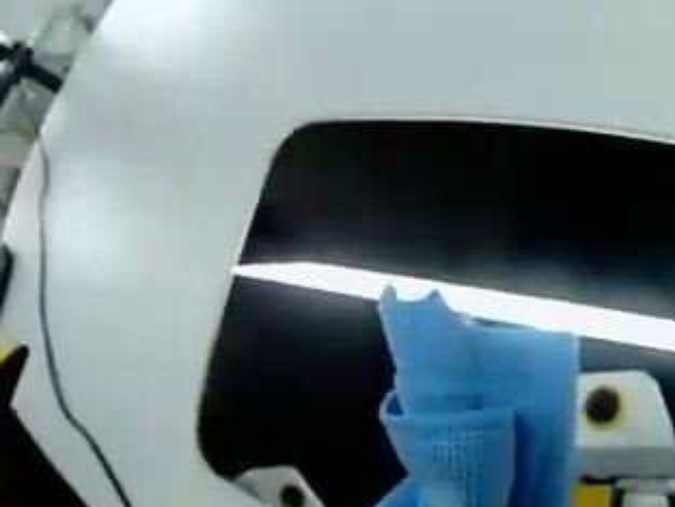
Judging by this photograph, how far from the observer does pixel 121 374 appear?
24.1cm

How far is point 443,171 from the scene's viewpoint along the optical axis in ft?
0.528

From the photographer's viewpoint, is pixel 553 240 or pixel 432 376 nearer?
pixel 432 376

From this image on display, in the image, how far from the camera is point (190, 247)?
0.764ft

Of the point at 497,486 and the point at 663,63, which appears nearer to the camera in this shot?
the point at 497,486

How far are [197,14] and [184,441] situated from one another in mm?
340

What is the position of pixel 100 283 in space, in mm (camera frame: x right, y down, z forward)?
(-166, 14, 284)

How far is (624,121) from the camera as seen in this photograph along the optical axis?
13.3 cm

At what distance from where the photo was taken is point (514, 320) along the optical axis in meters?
0.130

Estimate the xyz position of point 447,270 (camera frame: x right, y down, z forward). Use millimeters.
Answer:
(36, 6, 148)

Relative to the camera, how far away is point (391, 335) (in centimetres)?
10.4

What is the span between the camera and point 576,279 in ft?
0.405

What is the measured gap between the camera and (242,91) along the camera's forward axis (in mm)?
256

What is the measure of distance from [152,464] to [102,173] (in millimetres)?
237

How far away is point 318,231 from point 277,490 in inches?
4.04

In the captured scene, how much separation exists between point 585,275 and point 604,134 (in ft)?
0.170

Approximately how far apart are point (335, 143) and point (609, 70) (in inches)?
4.58

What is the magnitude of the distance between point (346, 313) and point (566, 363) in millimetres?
86

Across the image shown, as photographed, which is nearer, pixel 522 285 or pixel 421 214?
pixel 522 285

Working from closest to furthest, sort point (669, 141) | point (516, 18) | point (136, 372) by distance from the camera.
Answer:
1. point (669, 141)
2. point (516, 18)
3. point (136, 372)

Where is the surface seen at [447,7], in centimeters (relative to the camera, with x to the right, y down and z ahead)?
(4.6, -12.2, 19.6)

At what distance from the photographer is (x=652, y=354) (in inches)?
4.09

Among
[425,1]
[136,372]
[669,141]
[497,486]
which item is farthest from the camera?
[136,372]
